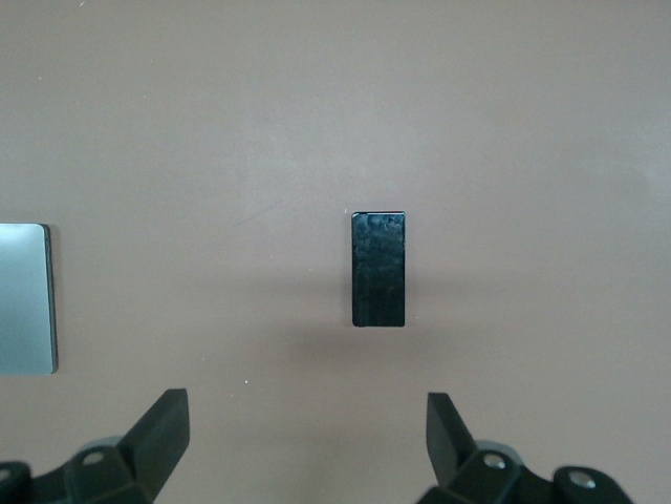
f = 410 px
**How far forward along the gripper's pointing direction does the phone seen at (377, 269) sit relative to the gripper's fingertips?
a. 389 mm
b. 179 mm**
a. 389 mm

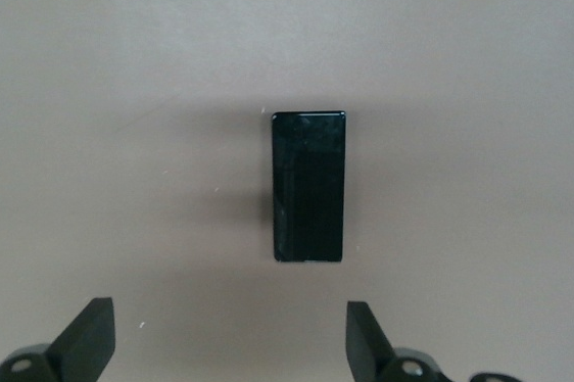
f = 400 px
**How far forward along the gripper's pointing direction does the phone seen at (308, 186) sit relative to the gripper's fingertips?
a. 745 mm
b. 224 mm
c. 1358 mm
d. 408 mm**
b. 224 mm

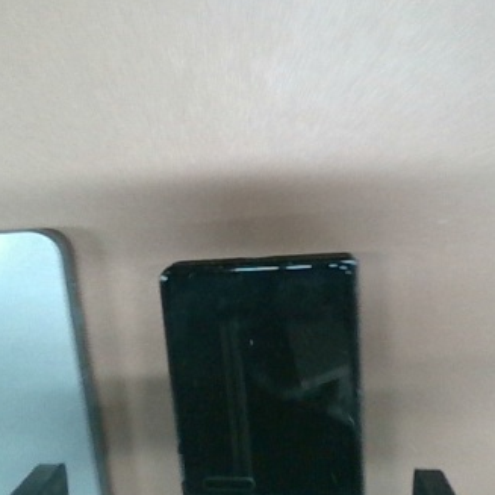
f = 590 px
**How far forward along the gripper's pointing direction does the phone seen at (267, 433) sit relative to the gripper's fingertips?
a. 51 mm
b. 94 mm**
a. 51 mm

